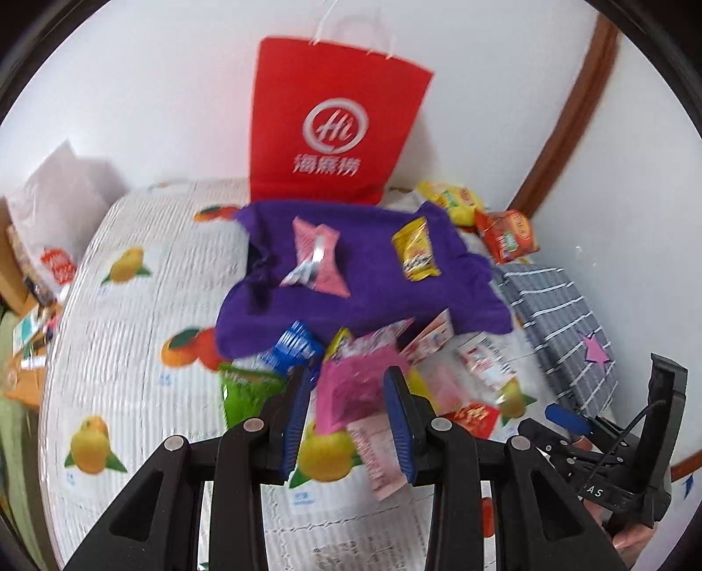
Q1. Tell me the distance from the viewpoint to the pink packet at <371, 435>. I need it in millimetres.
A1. Roughly 220 millimetres from the viewpoint.

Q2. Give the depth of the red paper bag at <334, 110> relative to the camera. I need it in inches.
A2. 10.9 inches.

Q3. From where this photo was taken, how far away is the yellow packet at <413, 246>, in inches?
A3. 13.8 inches, roughly.

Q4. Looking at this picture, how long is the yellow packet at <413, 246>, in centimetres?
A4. Estimated 8.0 centimetres.

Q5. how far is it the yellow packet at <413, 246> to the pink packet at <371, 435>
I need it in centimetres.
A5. Straight line: 24.5 centimetres.

